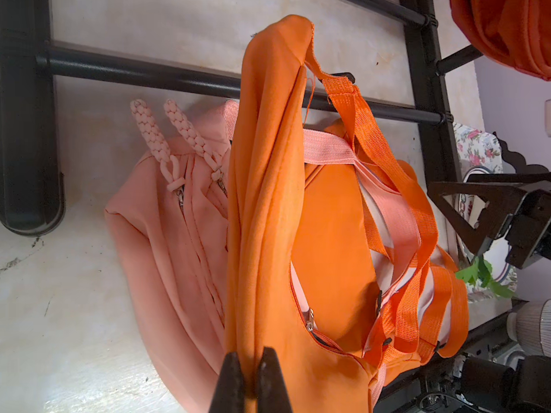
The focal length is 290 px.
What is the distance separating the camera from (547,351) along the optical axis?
587 mm

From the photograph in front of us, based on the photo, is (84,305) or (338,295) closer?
(84,305)

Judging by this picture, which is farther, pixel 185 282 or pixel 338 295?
pixel 338 295

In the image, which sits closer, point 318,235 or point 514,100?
point 318,235

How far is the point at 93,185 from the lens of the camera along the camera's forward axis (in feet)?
0.736

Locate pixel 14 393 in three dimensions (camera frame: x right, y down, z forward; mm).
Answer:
(-184, 124, 183)

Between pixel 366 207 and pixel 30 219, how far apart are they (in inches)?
13.56

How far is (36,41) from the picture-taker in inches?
7.24

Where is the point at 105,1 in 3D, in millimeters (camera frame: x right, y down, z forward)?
(-154, -173, 244)

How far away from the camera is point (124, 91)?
247 mm

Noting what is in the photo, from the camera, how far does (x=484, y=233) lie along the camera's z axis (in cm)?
29.6

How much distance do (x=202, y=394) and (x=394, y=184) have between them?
0.303 m

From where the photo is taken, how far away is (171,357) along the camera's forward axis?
224 millimetres

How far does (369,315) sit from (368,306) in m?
0.011

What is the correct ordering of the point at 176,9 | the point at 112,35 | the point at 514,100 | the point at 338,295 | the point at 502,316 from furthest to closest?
the point at 514,100
the point at 502,316
the point at 338,295
the point at 176,9
the point at 112,35

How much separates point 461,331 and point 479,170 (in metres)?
0.276

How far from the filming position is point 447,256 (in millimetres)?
500

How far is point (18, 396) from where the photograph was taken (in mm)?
184

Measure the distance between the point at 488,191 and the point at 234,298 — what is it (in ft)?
0.961

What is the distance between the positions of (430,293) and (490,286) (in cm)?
14.3

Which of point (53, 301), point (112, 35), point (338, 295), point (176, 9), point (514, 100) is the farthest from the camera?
point (514, 100)

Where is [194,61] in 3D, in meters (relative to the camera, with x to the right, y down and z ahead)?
(-0.084, -0.139, 0.290)

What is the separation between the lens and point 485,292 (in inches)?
21.38
